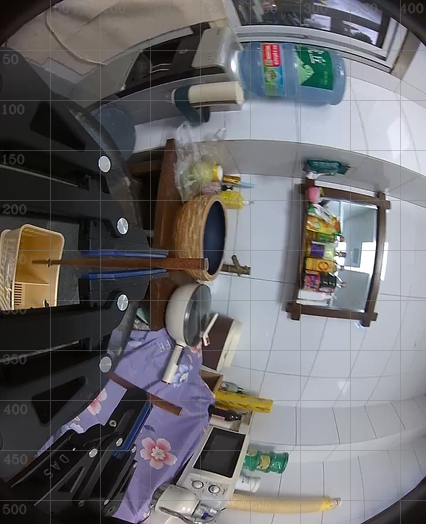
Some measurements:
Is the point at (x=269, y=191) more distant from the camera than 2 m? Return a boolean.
false
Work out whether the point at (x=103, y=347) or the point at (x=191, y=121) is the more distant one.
the point at (x=191, y=121)
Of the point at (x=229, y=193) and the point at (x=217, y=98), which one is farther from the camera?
the point at (x=229, y=193)
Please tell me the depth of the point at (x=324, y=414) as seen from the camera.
about 0.951 m
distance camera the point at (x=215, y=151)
about 0.735 m
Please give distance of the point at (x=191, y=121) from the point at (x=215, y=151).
about 0.166 m
